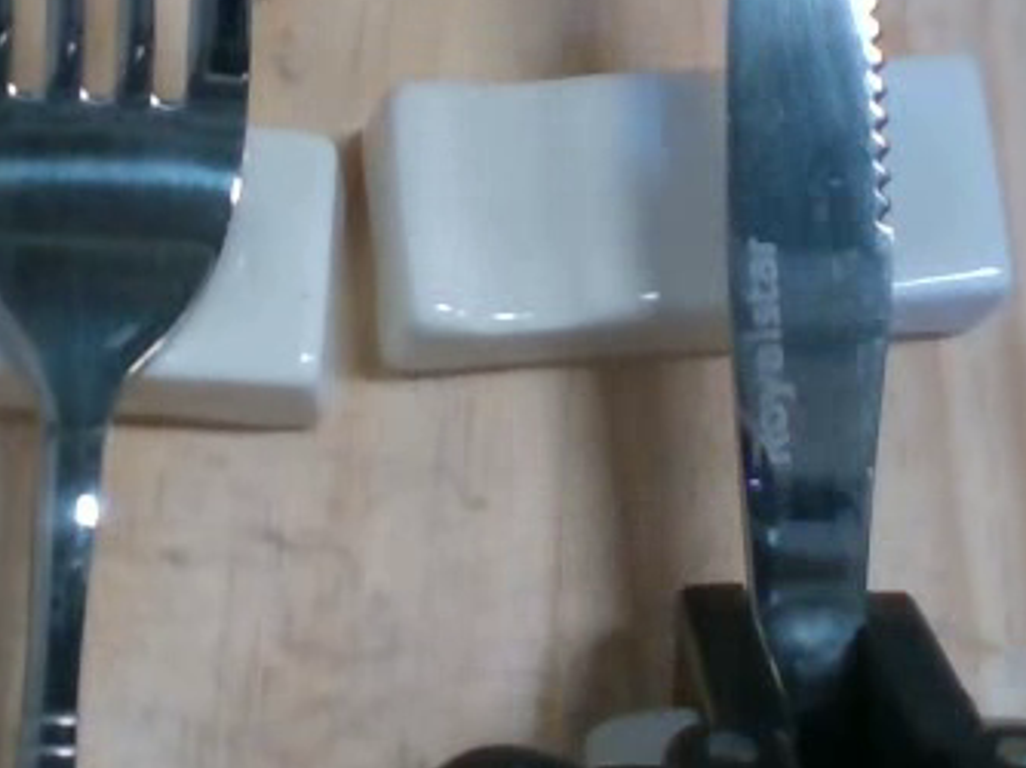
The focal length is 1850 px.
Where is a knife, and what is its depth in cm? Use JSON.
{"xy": [809, 148], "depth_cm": 17.6}
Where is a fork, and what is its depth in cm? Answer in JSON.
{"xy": [90, 207], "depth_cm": 20.2}
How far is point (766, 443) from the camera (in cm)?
17.7
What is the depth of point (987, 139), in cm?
22.4
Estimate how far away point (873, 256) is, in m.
0.18
